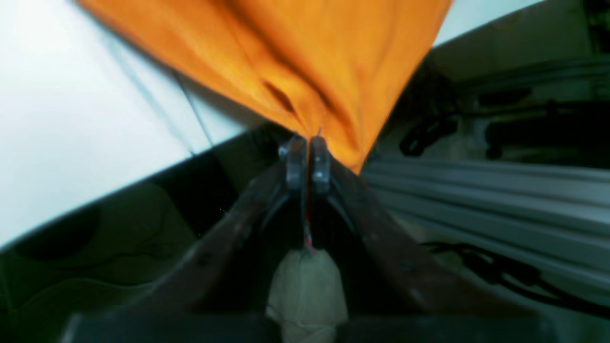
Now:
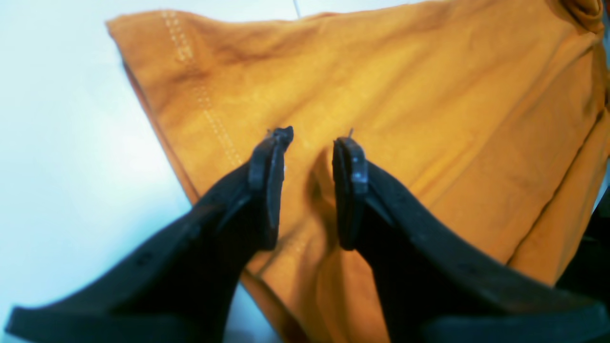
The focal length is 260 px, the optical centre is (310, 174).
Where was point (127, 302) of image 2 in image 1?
on the gripper
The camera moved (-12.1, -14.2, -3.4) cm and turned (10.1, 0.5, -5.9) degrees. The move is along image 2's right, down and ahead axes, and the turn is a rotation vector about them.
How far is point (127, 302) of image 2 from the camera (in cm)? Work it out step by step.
In image 1: it moves with the camera, so can't triangulate
Depth ~ 4.8 cm
